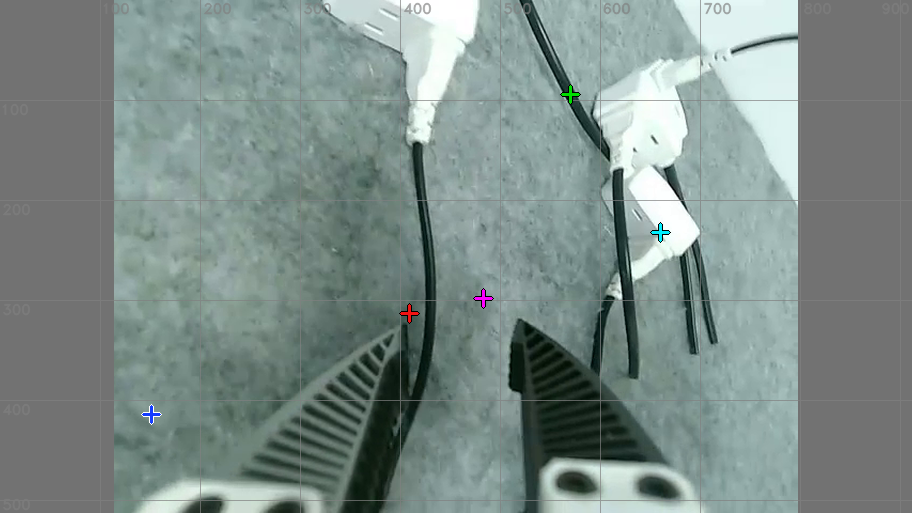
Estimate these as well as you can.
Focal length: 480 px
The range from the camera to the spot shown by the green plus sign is 23.9cm.
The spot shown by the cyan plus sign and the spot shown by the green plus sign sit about 8.3cm from each other.
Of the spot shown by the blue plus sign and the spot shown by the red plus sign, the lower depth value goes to the spot shown by the blue plus sign.
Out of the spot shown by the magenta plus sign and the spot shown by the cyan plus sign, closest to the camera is the spot shown by the magenta plus sign.
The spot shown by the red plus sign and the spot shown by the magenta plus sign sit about 3.7cm from each other.
